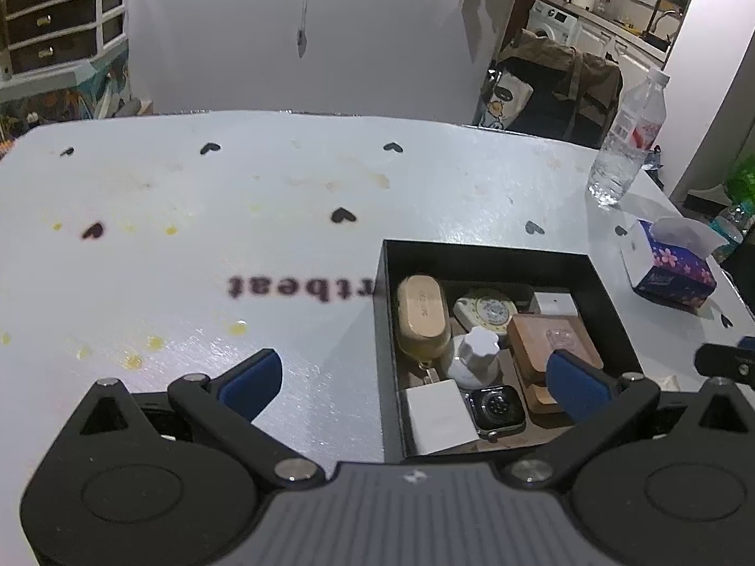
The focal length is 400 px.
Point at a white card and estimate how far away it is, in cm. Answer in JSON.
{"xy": [442, 415], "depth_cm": 26.6}
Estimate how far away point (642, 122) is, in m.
0.48
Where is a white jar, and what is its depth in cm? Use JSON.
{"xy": [475, 353], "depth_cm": 30.0}
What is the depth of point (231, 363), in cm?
28.9
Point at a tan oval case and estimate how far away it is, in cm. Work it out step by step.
Position in the image: (422, 316)
Endpoints: (423, 274), (425, 363)
Size in pixels = √((425 - 423)² + (363 - 274)²) = 89 px
True size ≈ 7.5 cm
Depth = focal length · true size / size in pixels = 400 · 7.5 / 89 = 33.7 cm
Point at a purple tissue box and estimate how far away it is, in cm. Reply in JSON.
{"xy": [668, 265], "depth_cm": 41.3}
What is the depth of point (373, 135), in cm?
57.7
